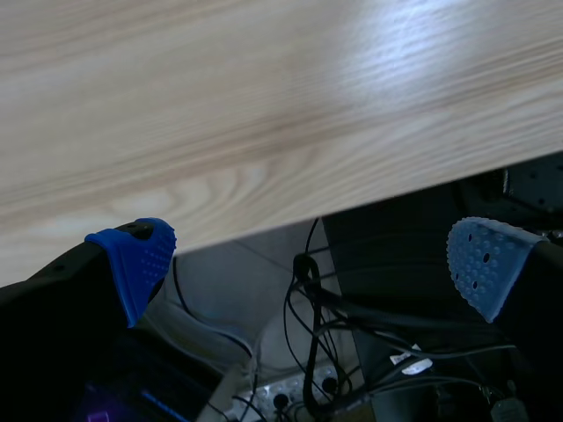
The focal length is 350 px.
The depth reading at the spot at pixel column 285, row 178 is 18.0 cm.
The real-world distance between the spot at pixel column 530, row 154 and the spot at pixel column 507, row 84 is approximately 3.7 cm.
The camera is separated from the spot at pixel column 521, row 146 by 17.3 cm.
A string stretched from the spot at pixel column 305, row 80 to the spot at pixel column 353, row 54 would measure 2.8 cm.
